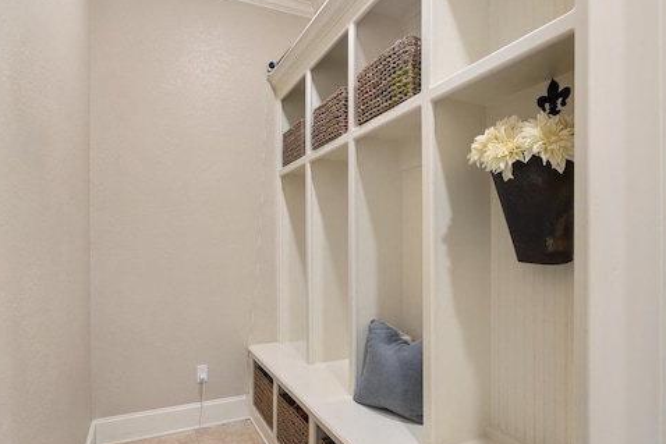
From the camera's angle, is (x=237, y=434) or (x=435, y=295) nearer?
(x=435, y=295)

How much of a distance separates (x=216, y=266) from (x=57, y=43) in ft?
5.02

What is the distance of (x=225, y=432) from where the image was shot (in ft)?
8.23

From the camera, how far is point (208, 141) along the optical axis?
8.85ft

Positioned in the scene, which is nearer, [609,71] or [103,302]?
[609,71]

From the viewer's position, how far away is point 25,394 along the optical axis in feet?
3.60

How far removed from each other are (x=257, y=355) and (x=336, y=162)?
52.1 inches

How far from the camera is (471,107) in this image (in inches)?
58.8

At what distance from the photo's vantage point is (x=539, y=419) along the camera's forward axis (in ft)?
4.32

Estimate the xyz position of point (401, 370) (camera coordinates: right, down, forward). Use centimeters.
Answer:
(27, 60, 159)

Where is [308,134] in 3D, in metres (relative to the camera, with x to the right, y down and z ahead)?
(-0.15, -0.51, 2.40)

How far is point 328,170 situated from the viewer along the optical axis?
8.07 feet

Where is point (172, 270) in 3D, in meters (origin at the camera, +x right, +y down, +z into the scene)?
(-1.05, 0.32, 2.58)

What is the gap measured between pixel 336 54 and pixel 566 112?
1.48 meters

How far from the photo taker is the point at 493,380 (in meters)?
1.48

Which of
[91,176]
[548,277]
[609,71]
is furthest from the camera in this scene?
[91,176]

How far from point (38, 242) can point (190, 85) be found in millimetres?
1675

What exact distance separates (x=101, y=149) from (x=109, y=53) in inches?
23.1

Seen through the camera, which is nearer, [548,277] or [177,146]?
[548,277]

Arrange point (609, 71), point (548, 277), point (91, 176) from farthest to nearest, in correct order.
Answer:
point (91, 176) > point (548, 277) > point (609, 71)

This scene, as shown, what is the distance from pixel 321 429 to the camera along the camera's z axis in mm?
1738

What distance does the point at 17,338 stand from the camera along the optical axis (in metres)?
1.05

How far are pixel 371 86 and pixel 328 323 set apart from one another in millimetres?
1319
